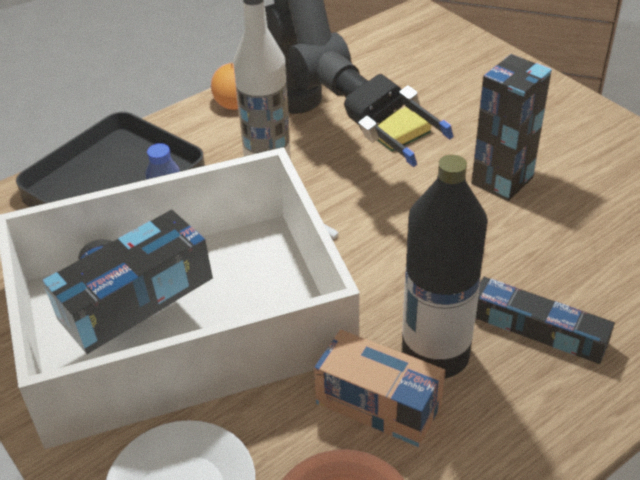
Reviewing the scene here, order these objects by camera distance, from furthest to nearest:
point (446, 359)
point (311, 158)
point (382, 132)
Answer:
point (311, 158), point (382, 132), point (446, 359)

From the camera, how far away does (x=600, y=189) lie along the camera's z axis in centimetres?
139.5

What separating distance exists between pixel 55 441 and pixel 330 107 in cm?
75.0

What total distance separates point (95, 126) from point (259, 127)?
0.977 feet

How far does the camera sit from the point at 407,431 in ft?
3.487

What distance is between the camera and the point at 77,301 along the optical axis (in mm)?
1068

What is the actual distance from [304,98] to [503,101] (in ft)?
1.268

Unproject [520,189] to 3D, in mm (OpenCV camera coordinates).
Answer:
(306, -77, 1397)

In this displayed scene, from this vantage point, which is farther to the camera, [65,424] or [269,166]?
[269,166]

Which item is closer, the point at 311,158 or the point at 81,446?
the point at 81,446

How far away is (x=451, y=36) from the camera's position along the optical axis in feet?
5.654

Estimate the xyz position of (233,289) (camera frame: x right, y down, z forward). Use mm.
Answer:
(-119, 68, 1262)

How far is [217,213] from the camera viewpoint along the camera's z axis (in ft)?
4.338

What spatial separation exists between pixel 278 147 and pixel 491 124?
32.7 cm

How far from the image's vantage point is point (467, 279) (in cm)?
102.9

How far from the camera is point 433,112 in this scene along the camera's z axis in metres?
1.551

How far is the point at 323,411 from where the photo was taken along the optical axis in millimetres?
1114
